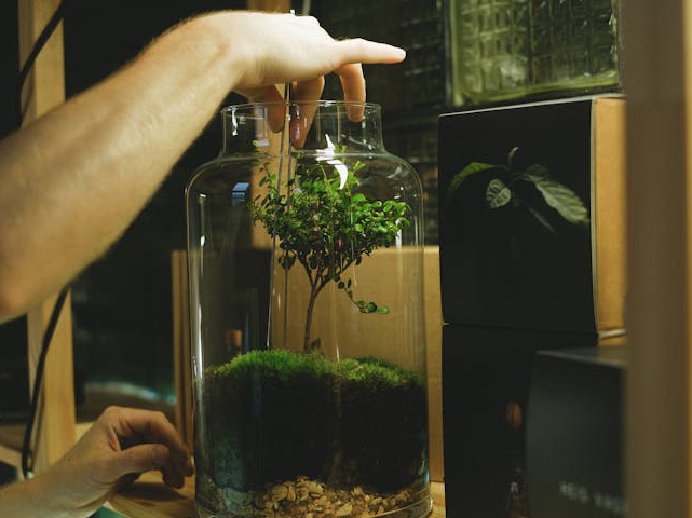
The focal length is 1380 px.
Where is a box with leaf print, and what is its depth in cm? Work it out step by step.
Pixel: (534, 217)
Opposite edges: (532, 329), (534, 105)
Size in pixels = √((534 − 532)² + (329 − 105)²) = 224 px
Real size ≈ 17.6 cm
Depth = focal length × real size ÷ size in pixels = 1380 × 17.6 ÷ 224 = 108.4 cm
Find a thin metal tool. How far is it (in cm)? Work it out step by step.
Pixel: (280, 188)
Opposite edges: (270, 346), (293, 10)
Size in pixels = √((293 − 270)² + (346 − 10)²) = 337 px
Real size ≈ 30.7 cm
Depth = focal length × real size ÷ size in pixels = 1380 × 30.7 ÷ 337 = 125.7 cm
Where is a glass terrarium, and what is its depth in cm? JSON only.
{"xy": [307, 325], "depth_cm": 119.7}
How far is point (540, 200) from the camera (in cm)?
107.8
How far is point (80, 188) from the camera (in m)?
1.005
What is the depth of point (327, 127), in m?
1.250
